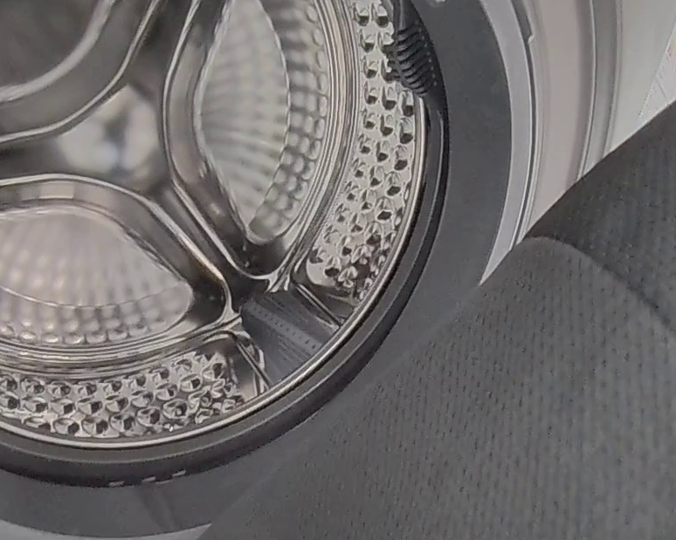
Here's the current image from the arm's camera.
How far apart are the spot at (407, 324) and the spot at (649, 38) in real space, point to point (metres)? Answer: About 0.249 meters.
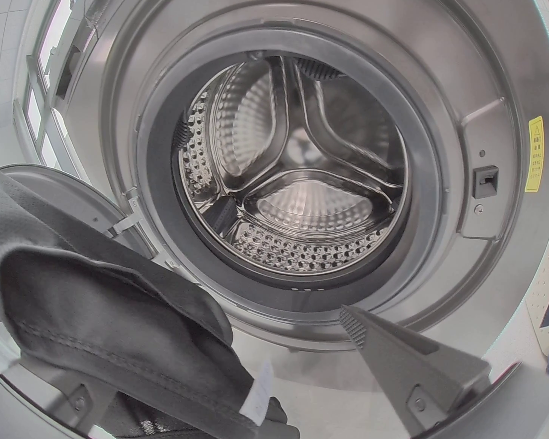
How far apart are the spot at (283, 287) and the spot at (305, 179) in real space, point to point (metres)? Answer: About 0.262 meters.
